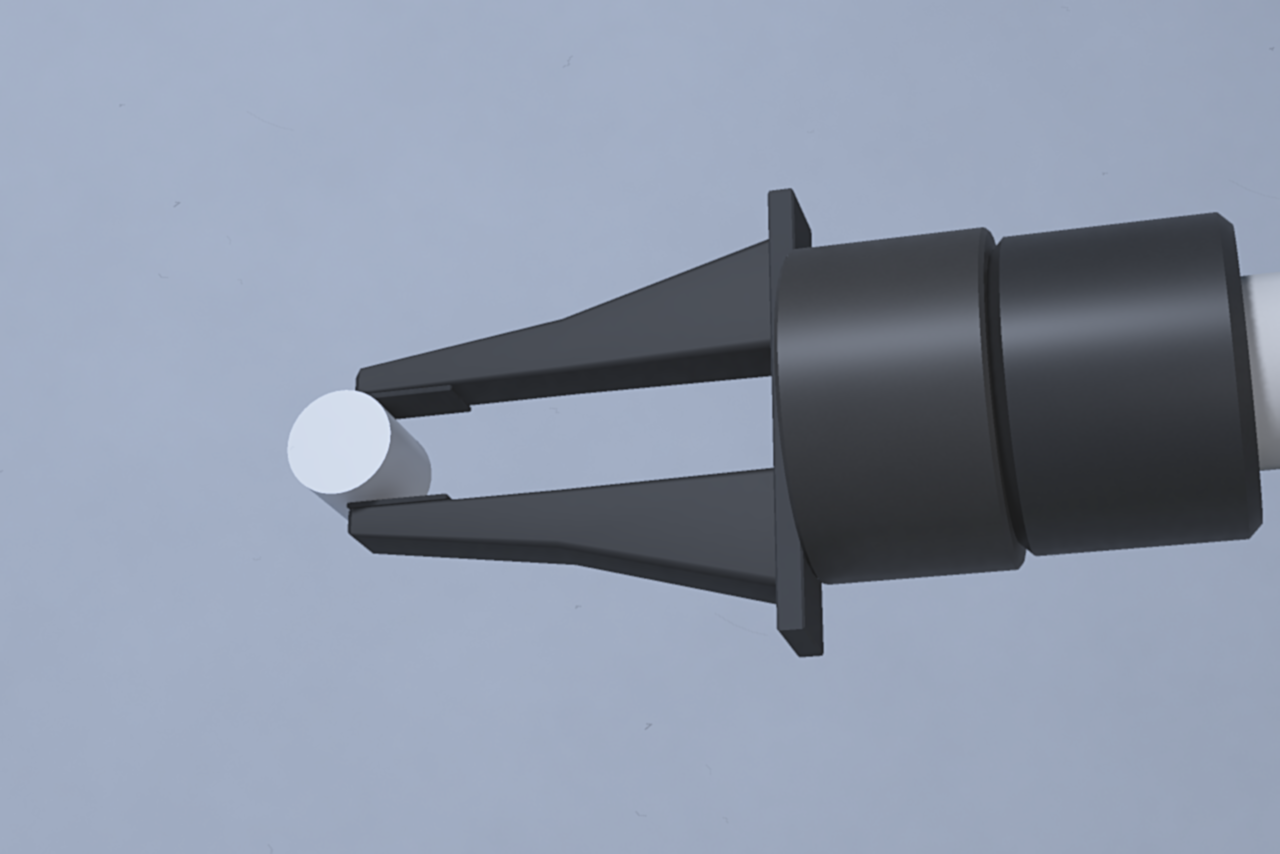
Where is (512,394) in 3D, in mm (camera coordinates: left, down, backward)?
(30, -8, -506)

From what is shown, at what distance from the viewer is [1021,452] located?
1.438 feet

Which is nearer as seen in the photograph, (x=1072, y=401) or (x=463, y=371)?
(x=1072, y=401)

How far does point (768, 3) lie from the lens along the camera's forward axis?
34.16 inches

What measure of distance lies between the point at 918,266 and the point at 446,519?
120 millimetres

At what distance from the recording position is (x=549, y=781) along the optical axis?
0.741 meters

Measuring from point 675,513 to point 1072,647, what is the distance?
331mm

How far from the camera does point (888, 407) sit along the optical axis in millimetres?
440

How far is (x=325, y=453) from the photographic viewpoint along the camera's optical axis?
0.496m

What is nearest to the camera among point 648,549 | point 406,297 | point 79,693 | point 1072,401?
point 1072,401

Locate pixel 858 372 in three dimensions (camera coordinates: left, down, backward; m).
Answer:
(-0.044, -0.011, -0.442)

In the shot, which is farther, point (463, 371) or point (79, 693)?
point (79, 693)

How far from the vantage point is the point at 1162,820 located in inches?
29.23

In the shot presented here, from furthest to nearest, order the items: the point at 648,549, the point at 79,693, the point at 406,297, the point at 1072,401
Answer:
the point at 406,297
the point at 79,693
the point at 648,549
the point at 1072,401

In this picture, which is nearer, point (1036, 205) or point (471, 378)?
point (471, 378)

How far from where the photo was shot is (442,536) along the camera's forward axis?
1.599ft

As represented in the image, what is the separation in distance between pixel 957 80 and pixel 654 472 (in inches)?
8.07

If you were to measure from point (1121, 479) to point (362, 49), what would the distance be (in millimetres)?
490

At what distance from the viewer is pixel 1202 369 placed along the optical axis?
1.403ft

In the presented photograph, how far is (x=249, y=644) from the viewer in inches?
29.80

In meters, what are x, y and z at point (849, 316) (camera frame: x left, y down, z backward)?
(-0.043, -0.023, -0.447)

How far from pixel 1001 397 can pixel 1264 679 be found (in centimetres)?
36.8

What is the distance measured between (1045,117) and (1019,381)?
43.7 cm
